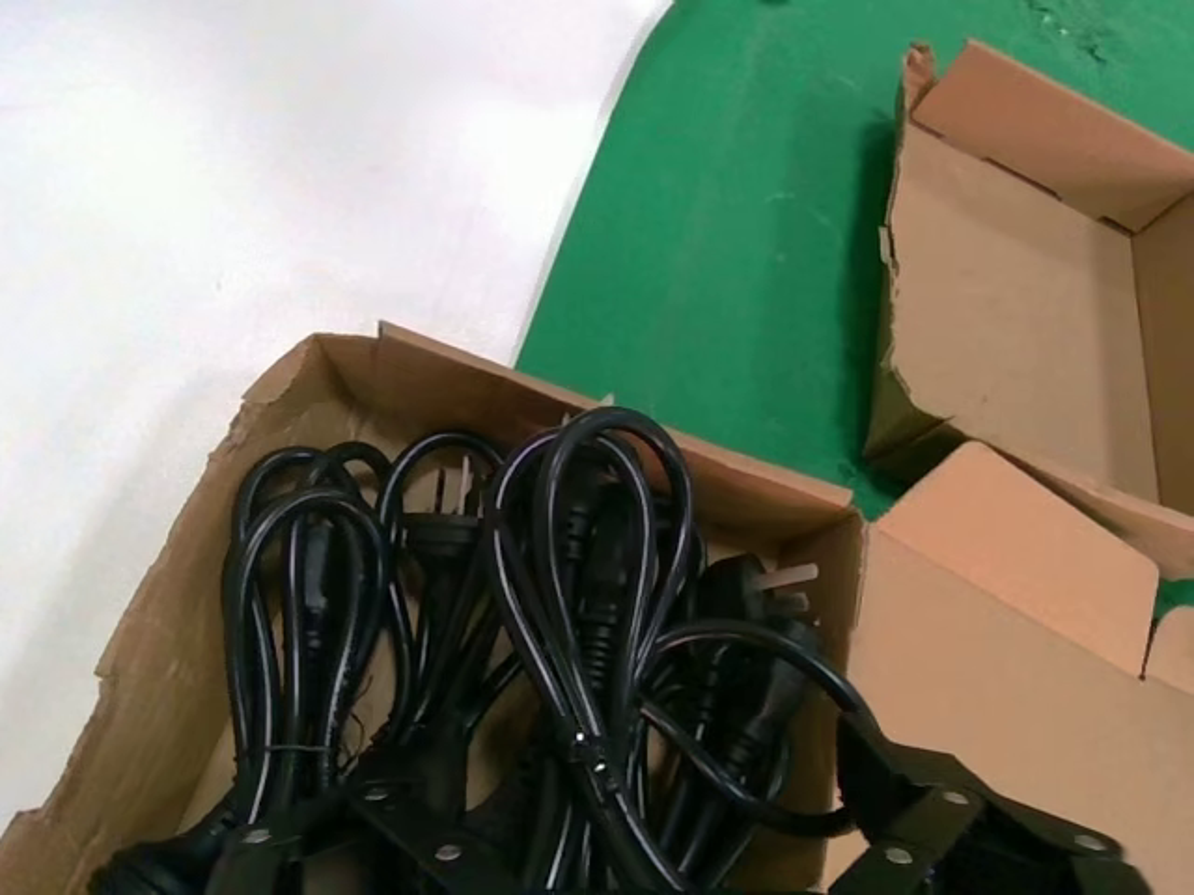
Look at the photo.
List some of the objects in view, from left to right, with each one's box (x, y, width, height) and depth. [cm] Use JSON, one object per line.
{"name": "brown cardboard box", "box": [0, 326, 862, 569], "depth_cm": 20.7}
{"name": "brown cardboard box", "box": [849, 442, 345, 453], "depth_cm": 28.8}
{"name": "brown cardboard box", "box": [868, 43, 326, 535], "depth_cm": 41.5}

